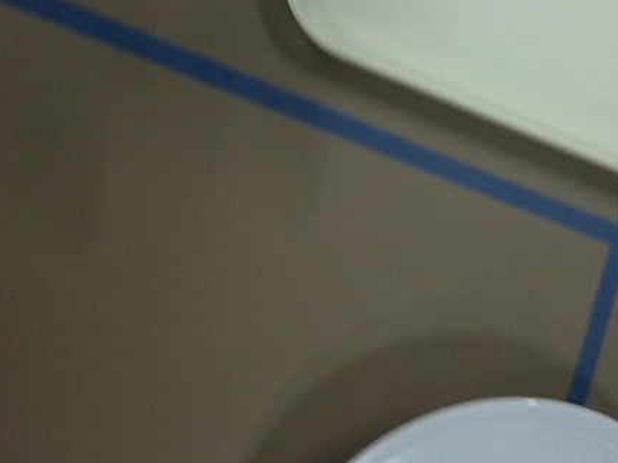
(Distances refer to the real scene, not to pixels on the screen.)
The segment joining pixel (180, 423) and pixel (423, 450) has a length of 0.098 meters.
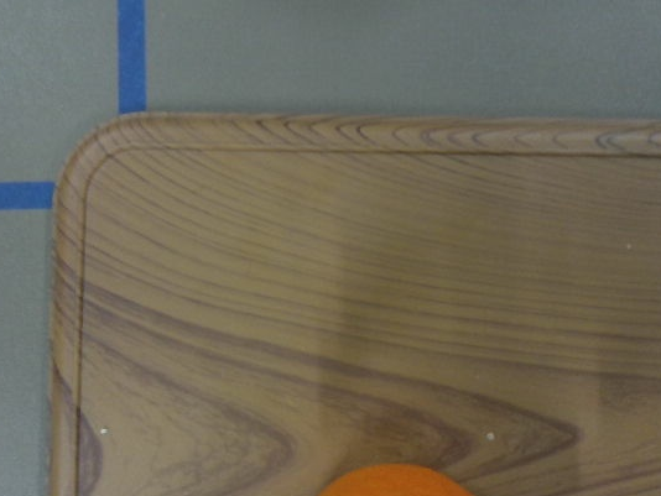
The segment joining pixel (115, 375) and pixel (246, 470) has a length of 0.055 meters.
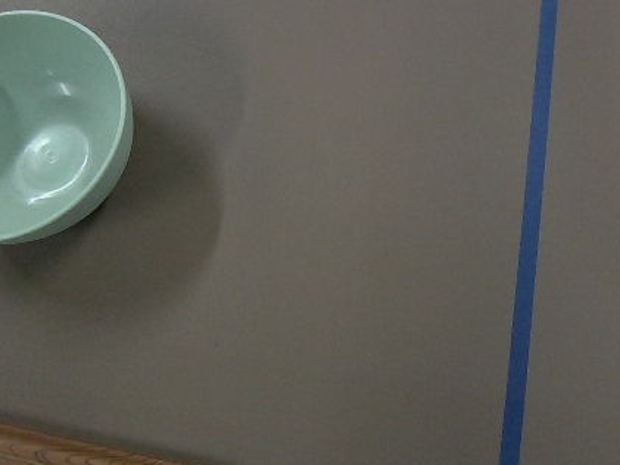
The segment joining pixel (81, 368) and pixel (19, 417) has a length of 0.040 meters.
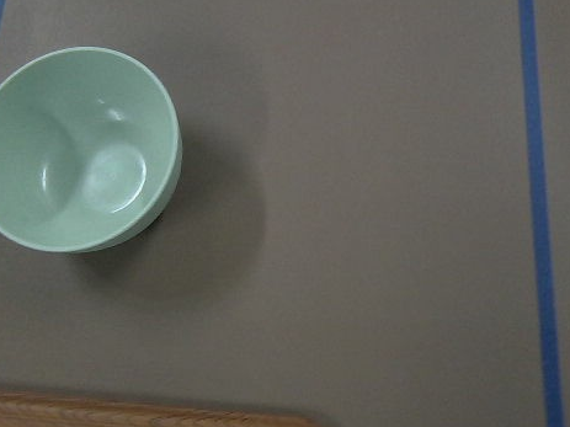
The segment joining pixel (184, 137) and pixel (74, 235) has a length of 0.100 meters.
